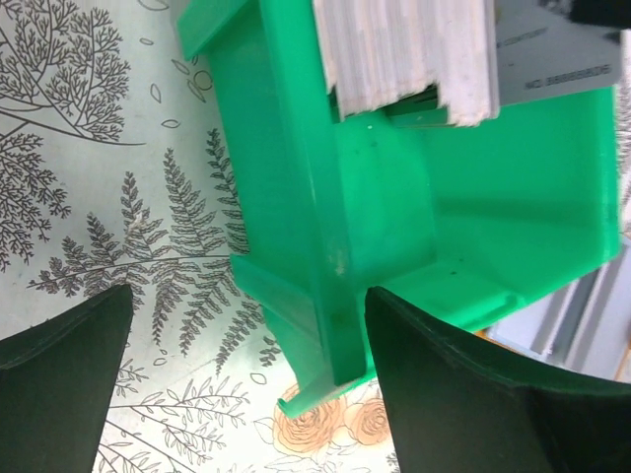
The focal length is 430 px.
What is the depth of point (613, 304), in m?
0.268
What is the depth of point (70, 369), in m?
0.100
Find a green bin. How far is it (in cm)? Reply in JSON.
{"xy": [457, 216], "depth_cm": 19.7}
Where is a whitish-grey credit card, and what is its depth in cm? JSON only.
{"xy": [559, 56], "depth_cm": 13.3}
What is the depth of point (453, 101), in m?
0.115
